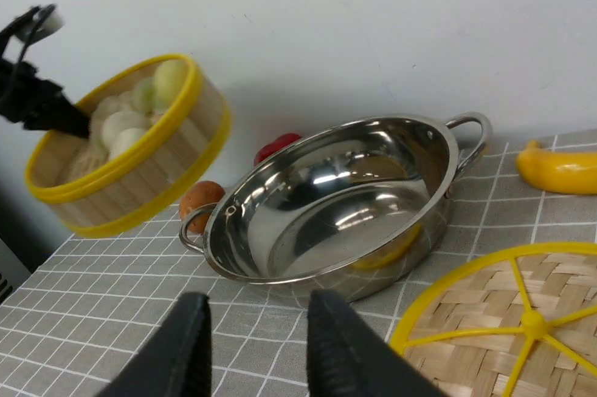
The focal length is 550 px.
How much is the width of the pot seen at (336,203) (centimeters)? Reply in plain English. Looks like 26.5 centimeters.
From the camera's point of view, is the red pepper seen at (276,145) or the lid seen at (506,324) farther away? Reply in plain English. The red pepper is farther.
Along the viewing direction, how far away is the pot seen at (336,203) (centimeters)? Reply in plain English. 65.0 centimeters or so.
